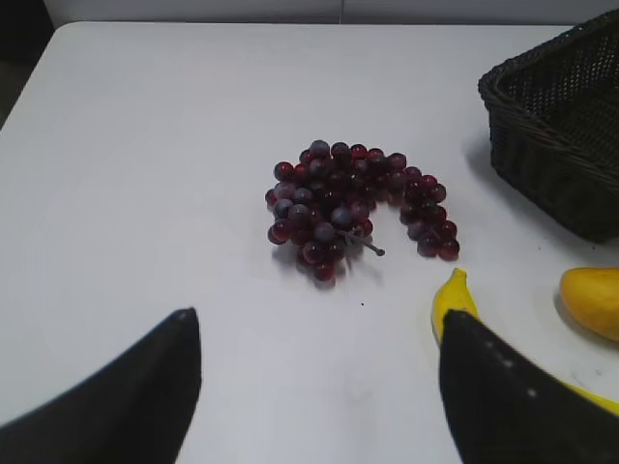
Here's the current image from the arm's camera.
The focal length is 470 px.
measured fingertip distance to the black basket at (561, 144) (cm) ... 34
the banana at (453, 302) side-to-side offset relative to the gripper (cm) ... 11 right
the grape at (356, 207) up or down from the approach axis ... down
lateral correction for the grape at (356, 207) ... right
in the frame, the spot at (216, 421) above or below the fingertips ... below
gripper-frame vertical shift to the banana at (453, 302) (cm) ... 12 down
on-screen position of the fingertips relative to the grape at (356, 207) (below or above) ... below
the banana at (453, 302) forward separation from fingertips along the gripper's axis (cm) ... 23
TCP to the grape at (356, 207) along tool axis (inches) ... 11
